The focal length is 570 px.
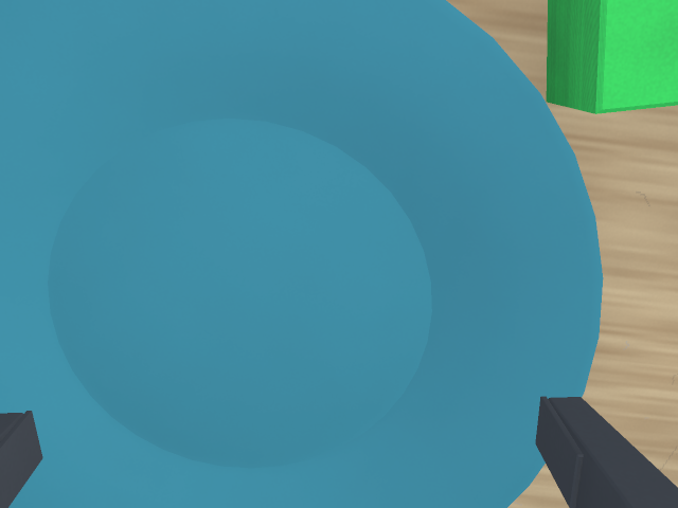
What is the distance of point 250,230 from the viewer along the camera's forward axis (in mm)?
163

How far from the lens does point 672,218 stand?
167 mm

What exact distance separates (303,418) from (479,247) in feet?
0.259

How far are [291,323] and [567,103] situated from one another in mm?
97

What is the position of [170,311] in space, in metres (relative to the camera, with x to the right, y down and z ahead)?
(-0.051, 0.017, 0.172)

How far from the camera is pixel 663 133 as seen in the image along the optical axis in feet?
0.522

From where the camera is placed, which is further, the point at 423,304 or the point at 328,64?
the point at 423,304

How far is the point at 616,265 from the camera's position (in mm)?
172

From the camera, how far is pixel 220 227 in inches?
6.42

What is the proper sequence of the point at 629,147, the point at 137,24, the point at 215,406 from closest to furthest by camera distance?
1. the point at 137,24
2. the point at 629,147
3. the point at 215,406

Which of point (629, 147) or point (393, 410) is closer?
point (629, 147)

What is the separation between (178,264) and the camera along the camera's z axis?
16.7cm

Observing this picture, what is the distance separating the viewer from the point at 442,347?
17.4 cm

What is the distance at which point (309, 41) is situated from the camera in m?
0.138

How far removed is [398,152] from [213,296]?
0.069m

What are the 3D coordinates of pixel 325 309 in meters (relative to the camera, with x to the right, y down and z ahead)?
(-0.004, 0.017, 0.172)
